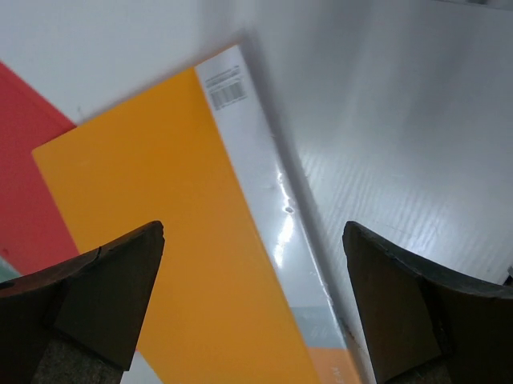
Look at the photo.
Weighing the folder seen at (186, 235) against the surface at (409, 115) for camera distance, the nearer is the surface at (409, 115).
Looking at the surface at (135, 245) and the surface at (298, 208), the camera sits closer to the surface at (135, 245).
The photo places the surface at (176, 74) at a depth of 21 centimetres.
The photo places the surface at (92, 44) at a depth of 23 centimetres.
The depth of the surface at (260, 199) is 23 centimetres.
